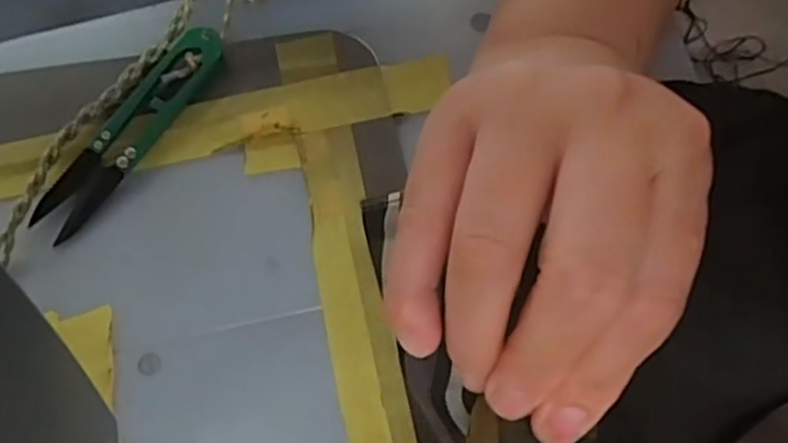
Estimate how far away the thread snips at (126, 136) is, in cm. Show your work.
Edges: (209, 28), (31, 227)
Physical size ~ 10.9 cm
Size in pixels = sqrt((209 - 31)**2 + (227 - 28)**2) = 267 px
Focal length ~ 690 px
Distance from the camera = focal length * physical size / size in pixels = 690 * 10.9 / 267 = 28.2 cm
